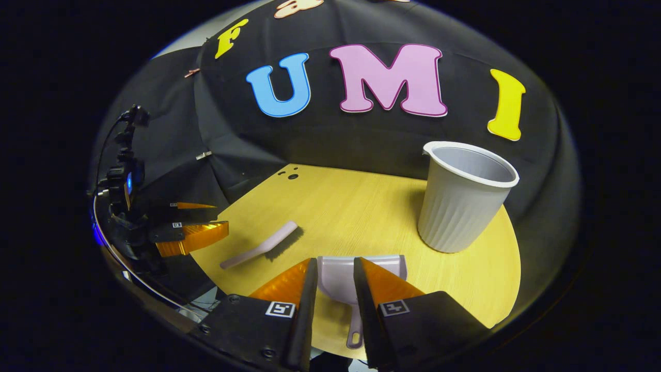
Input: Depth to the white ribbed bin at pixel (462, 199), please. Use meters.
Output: The camera is 0.205 meters from the white ribbed bin at pixel (462, 199).
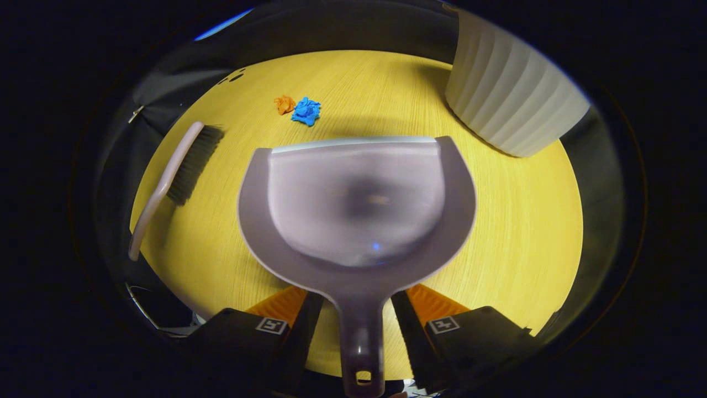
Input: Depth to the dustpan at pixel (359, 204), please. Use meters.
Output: The camera is 0.163 meters from the dustpan at pixel (359, 204).
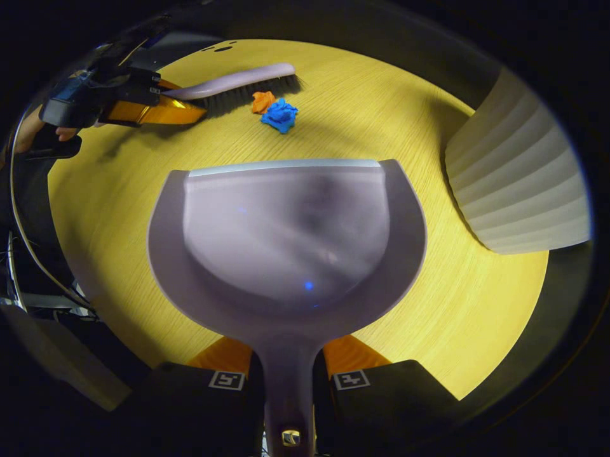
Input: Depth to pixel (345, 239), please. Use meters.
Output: The camera is 0.166 meters from pixel (345, 239).
